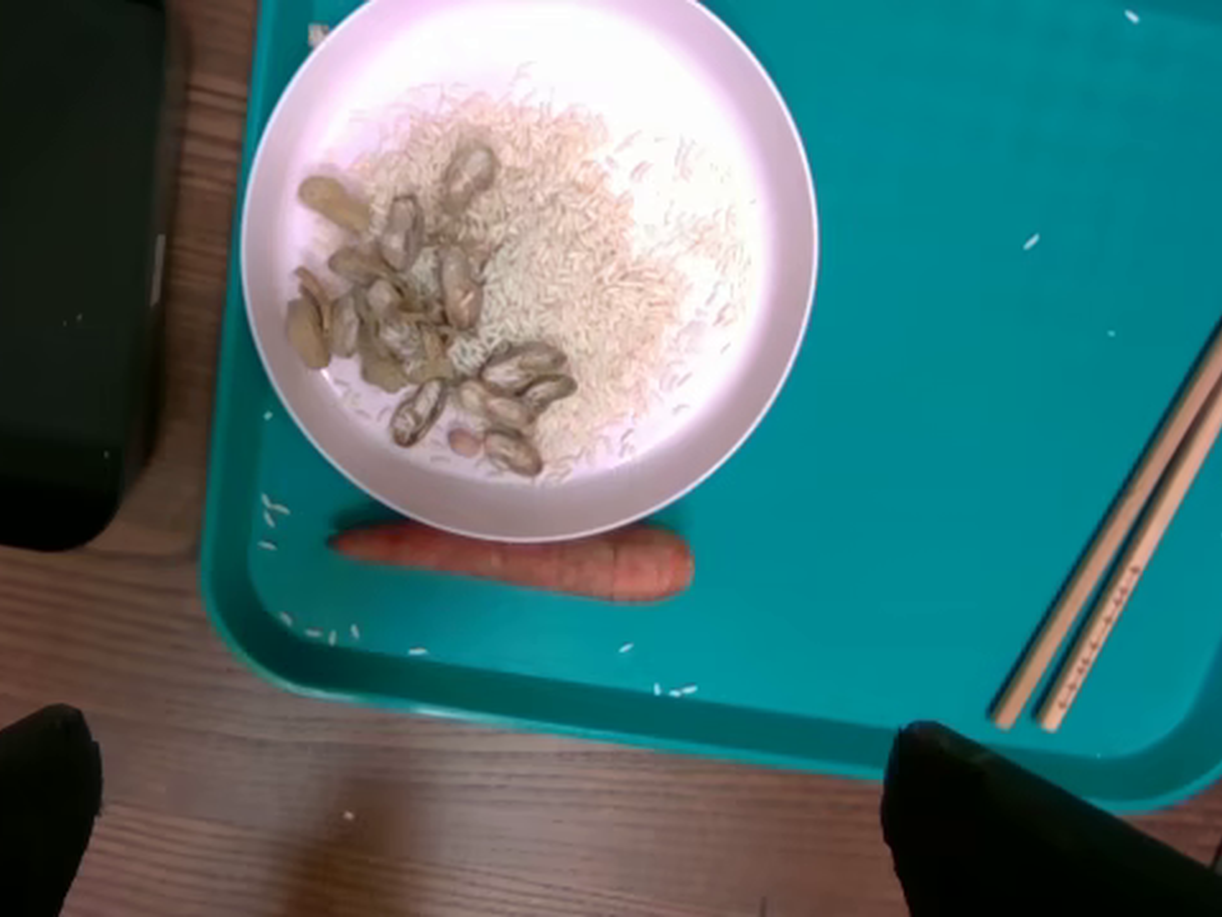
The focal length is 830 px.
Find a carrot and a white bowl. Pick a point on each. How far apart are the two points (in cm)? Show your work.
Carrot: at (630, 564), depth: about 28.9 cm
White bowl: at (640, 59), depth: about 26.7 cm
Offset across the image: about 16.6 cm
Depth offset = 28.9 - 26.7 = 2.2 cm
Straight-line distance = sqrt(offset across the image^2 + depth offset^2) = sqrt(16.6^2 + 2.2^2) = 16.7 cm
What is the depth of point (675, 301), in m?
0.285
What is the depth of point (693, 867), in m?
0.349
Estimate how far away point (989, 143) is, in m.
0.281
